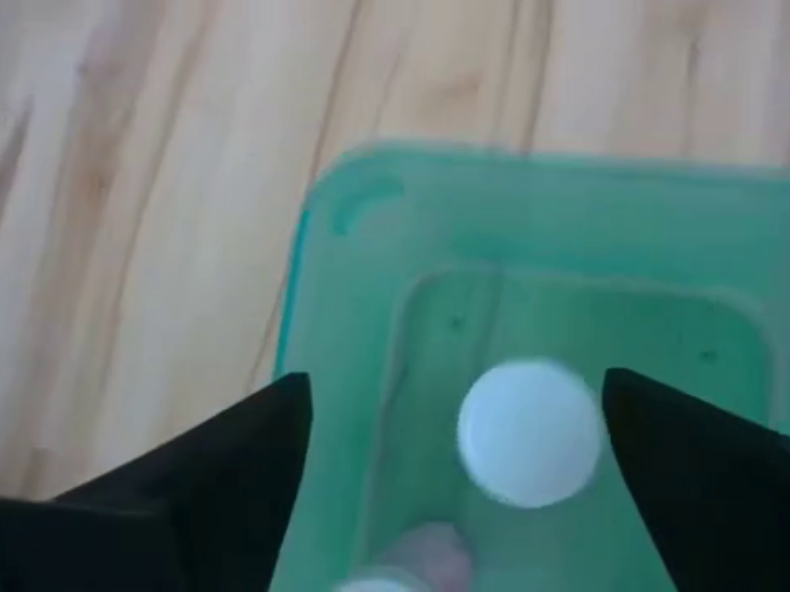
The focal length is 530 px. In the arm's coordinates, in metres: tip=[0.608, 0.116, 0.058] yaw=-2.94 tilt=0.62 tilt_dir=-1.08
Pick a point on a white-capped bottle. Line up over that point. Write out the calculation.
White-capped bottle: pixel (530, 431)
Spot straight below the gripper: (474, 406)
Gap right in the picture ≈ 0.015 m
Gap up in the picture ≈ -0.007 m
Picture right, in the arm's axes = (cos(yaw), sin(yaw)) = (cos(-2.94), sin(-2.94)) = (-0.980, -0.200)
Picture up, in the arm's axes = (-sin(yaw), cos(yaw)) = (0.200, -0.980)
Move = gap right × picture right + gap up × picture up = 0.015 × (-0.980, -0.200) + (-0.007) × (0.200, -0.980) = (-0.016, 0.004) m
Goal = tip + move = (0.608, 0.116) + (-0.016, 0.004) = (0.592, 0.120) m
Length of the move = √((-0.016)² + 0.004²) = 0.016 m
Lined up before the move (within 0.02 m)? 0.016 < 0.02, so yes
